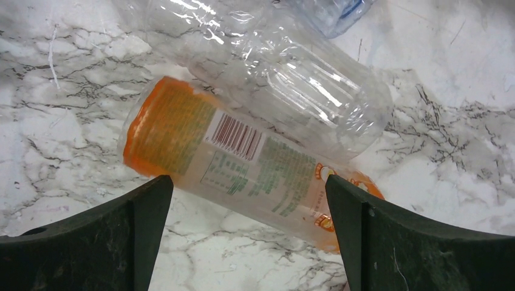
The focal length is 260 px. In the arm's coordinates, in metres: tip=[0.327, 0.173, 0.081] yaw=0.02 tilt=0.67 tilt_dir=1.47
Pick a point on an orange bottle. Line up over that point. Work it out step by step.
Orange bottle: at (229, 162)
Spot straight below the gripper: (246, 177)
Error right in the picture ≈ -0.010 m
Error up in the picture ≈ 0.009 m
Picture right, in the arm's axes = (cos(yaw), sin(yaw)) = (cos(0.02), sin(0.02)) = (1.000, 0.020)
Picture up, in the arm's axes = (-sin(yaw), cos(yaw)) = (-0.020, 1.000)
Move = error right * picture right + error up * picture up = -0.010 * (1.000, 0.020) + 0.009 * (-0.020, 1.000) = (-0.010, 0.009) m
New position = tip + move = (0.327, 0.173) + (-0.010, 0.009) = (0.317, 0.182) m
Length of the move = sqrt((-0.010)^2 + 0.009^2) = 0.013 m
Lined up before the move (within 0.02 m)? 0.013 < 0.02, so yes
